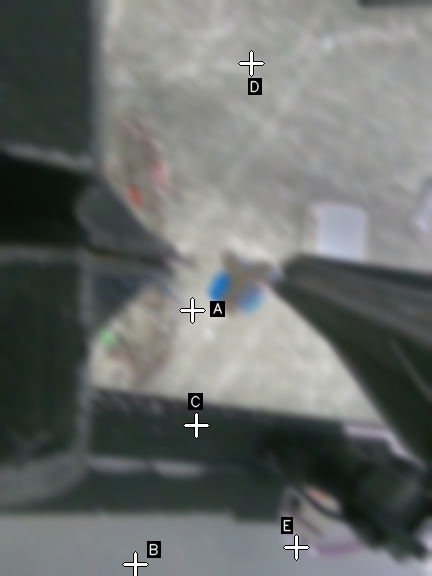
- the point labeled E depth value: 18.9 inches.
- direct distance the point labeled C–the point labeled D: 15.4 inches.
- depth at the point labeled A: 16.0 inches.
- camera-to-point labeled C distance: 16.4 inches.
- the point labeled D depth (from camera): 16.1 inches.
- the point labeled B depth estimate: 15.7 inches.
